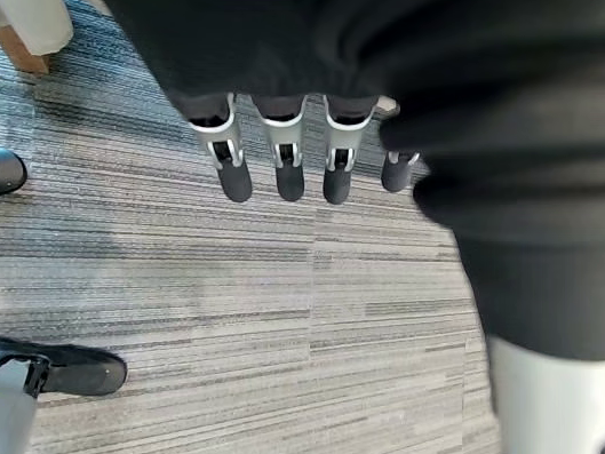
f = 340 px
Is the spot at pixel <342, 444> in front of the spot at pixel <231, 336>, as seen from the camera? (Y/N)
N
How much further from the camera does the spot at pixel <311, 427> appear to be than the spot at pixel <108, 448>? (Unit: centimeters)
roughly 15.0 cm
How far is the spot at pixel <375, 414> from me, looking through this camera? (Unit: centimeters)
roughly 73.9 cm
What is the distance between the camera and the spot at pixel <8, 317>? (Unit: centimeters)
roughly 47.7 cm
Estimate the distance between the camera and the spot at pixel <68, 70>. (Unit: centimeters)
roughly 51.0 cm
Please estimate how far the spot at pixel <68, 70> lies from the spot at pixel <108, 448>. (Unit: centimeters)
roughly 56.3 cm
